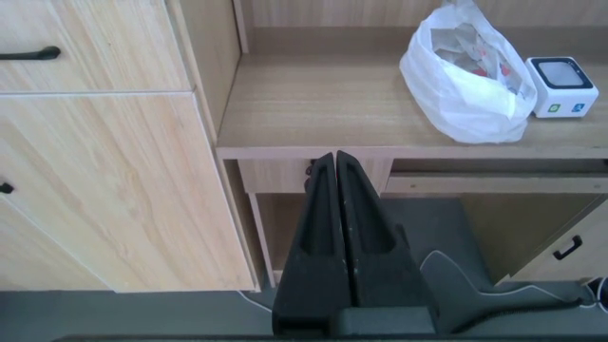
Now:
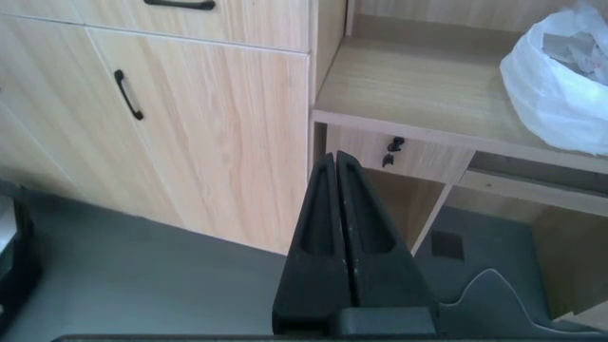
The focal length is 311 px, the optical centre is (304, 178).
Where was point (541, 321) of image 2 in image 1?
[485, 289]
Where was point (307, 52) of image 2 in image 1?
[191, 90]
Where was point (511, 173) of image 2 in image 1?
[431, 170]
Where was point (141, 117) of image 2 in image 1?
[10, 189]
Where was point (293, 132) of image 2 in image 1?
[201, 174]
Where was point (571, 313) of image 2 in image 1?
[508, 275]
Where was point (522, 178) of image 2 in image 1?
[442, 173]
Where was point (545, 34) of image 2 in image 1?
[433, 31]
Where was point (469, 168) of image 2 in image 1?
[392, 174]
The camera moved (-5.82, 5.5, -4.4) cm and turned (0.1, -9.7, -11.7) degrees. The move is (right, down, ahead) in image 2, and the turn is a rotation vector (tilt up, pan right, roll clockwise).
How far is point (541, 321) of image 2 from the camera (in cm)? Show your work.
Match in image 1: (485, 289)
Lens distortion: small
Corrected for the turn = (485, 289) rotated by (-0.1, 9.7, 11.7) degrees = (533, 347)
Disparity in y = 347 - 321 = 26 px
Pixels from centre = 347 - 178 = 169 px
Depth = (focal length × move down - pixels from centre × move ahead) / disparity = (311 × 5.5 - 169 × (-4.4)) / 26 = (1710.5 - (-743.6)) / 26 = 2454.1 / 26 = 94.4 cm
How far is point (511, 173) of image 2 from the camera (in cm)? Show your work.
Match in image 1: (431, 170)
Lens distortion: small
Corrected for the turn = (431, 170) rotated by (-0.1, 9.7, 11.7) degrees = (496, 204)
Disparity in y = 204 - 173 = 31 px
Pixels from centre = 204 - 178 = 26 px
Depth = (focal length × move down - pixels from centre × move ahead) / disparity = (311 × 5.5 - 26 × (-4.4)) / 31 = (1710.5 - (-114.4)) / 31 = 1824.9 / 31 = 58.9 cm
